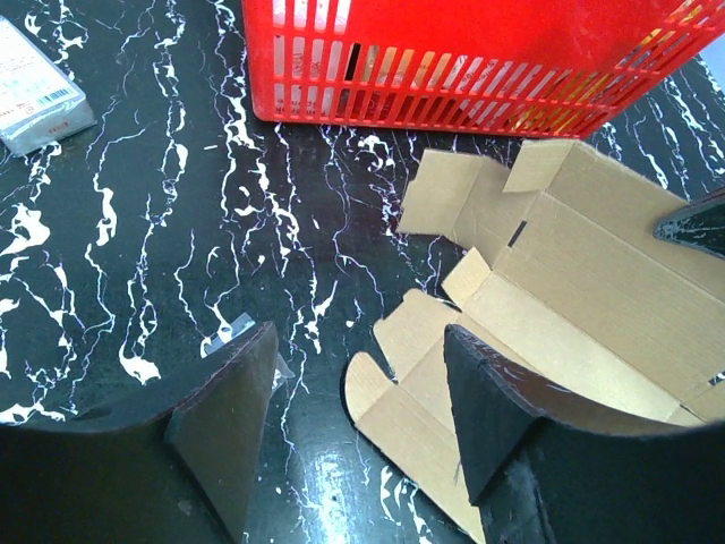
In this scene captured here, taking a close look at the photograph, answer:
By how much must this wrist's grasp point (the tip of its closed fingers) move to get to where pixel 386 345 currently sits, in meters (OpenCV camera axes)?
(0.020, 0.037, 0.213)

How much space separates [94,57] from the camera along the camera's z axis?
0.409 metres

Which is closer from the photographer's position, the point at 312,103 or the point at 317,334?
the point at 317,334

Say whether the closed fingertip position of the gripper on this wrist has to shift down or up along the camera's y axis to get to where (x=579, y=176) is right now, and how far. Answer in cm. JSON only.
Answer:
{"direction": "up", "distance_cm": 8.9}

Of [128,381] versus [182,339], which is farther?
[182,339]

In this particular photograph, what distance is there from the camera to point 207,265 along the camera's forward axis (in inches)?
13.92

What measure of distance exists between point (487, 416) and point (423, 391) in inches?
10.30

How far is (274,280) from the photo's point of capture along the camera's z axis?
363 millimetres

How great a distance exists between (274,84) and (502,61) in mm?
194

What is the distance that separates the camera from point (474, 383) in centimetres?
11.1

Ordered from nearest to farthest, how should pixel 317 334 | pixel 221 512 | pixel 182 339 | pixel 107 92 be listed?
pixel 221 512 → pixel 182 339 → pixel 317 334 → pixel 107 92

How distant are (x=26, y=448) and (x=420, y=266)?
1.207ft

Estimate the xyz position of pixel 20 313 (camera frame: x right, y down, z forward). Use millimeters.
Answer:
(-241, 26, 307)

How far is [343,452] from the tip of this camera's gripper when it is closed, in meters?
0.205

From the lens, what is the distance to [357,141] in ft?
1.456

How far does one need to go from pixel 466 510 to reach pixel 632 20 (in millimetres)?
401

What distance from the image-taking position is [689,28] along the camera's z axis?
36.3cm

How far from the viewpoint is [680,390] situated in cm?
33.7

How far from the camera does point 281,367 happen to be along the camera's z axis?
0.332 m

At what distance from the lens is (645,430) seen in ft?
0.208

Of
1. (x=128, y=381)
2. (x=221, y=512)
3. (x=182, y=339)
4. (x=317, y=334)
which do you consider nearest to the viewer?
(x=221, y=512)

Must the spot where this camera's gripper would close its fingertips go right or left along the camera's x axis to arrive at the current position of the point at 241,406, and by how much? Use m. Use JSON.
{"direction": "left", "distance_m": 0.029}

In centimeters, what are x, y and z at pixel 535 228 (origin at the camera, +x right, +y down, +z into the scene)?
(13.6, -3.8, 35.0)

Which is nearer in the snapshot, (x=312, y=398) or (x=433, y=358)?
(x=312, y=398)

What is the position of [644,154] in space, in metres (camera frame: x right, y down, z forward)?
(0.351, -0.152, 0.549)

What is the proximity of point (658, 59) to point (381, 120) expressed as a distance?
0.257 metres

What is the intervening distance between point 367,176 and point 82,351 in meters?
0.279
